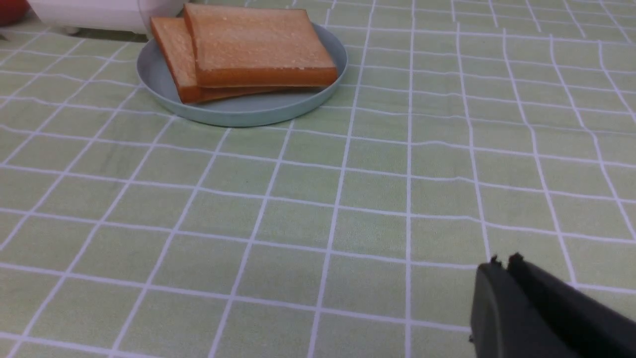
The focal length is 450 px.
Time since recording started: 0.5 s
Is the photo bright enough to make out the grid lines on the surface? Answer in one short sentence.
Yes, the light is good enough to see the grid lines clearly.
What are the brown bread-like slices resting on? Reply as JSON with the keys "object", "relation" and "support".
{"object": "brown bread-like slices", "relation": "on", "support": "plate"}
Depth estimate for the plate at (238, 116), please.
0.352 metres
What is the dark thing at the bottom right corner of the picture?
Part of the gripper
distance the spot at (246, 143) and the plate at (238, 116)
0.023 metres
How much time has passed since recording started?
0.5 seconds
